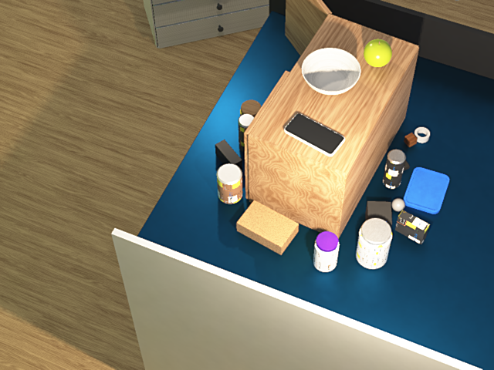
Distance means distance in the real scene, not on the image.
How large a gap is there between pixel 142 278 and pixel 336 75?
0.807 metres

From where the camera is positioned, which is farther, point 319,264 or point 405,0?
point 405,0

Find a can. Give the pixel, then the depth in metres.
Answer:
(229, 183), 2.728 metres

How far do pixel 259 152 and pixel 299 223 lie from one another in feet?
0.980

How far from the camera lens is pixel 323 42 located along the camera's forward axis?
274.5 centimetres

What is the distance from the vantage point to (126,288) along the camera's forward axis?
284.2 centimetres

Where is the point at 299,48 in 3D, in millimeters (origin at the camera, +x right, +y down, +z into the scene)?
(173, -454, 3132)

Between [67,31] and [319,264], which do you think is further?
[67,31]

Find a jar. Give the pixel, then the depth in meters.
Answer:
(326, 251), 2.588 meters

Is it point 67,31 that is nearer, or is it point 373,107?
point 373,107

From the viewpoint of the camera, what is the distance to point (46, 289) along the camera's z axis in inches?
146.31

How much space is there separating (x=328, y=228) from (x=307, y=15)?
2.296 feet

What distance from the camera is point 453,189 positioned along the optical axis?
9.308 ft

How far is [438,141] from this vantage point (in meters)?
2.940

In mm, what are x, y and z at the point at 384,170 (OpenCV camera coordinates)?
(410, -43, 2813)

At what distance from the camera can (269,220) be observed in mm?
2729

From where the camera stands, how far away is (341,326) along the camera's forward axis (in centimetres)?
244.2

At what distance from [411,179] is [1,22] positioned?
2.508 meters

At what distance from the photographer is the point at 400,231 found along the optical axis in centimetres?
274.4
